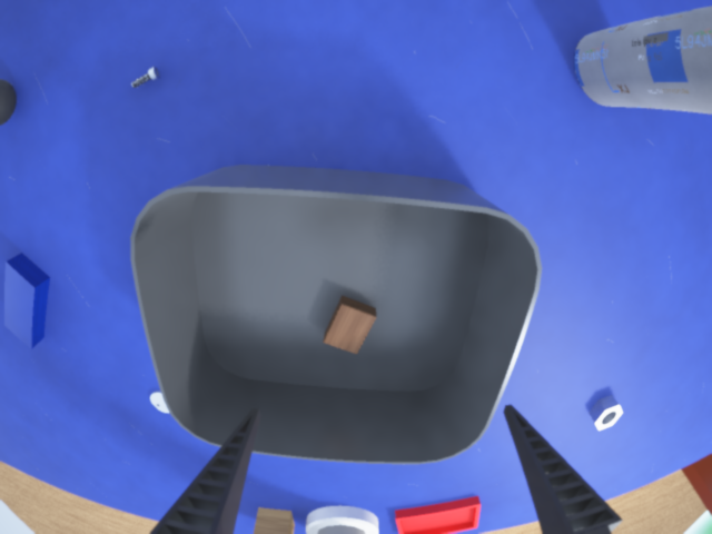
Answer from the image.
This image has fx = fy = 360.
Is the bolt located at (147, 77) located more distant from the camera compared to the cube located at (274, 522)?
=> No
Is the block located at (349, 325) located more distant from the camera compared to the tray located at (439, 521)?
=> No
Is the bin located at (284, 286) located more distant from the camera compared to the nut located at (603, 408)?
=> No
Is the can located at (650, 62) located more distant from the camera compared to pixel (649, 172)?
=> No
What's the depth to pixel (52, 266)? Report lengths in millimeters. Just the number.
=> 242
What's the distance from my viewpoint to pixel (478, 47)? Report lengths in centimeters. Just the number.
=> 18.4
